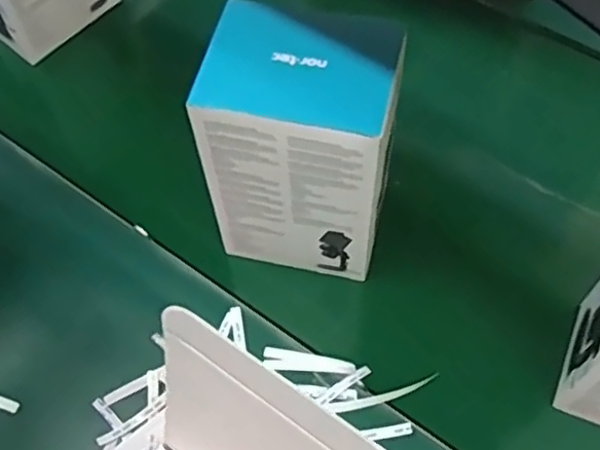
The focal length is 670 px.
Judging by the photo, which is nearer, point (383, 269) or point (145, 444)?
point (145, 444)

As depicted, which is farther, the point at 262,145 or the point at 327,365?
the point at 327,365

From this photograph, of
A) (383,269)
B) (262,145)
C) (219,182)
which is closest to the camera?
(262,145)

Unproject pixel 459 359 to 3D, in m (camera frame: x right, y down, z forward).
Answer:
(0.185, 0.157, 0.772)

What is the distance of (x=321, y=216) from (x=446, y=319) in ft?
0.86

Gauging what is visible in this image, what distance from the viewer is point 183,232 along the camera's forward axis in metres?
1.07

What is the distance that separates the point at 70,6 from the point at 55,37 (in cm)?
4.2

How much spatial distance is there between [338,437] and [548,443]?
557 mm

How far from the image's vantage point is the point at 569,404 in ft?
1.96

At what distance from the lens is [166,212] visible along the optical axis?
108.7cm

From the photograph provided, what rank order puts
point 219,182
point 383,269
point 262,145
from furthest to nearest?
point 383,269 > point 219,182 > point 262,145

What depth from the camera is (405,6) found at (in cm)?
108.1

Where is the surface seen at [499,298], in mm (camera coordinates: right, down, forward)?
(227, 85, 763)

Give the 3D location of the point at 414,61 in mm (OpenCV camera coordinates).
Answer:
(185, -261, 1118)

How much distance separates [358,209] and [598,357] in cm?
22.5

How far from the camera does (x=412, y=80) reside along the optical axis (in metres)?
1.14

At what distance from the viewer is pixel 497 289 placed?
2.503 feet

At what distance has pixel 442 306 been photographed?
781 millimetres

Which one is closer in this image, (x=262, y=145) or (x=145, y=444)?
(x=262, y=145)

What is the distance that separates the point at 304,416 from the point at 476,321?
1.795ft

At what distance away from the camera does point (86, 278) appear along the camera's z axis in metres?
0.73

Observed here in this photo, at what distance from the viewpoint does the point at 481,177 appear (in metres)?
0.75

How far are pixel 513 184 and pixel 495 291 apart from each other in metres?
0.12
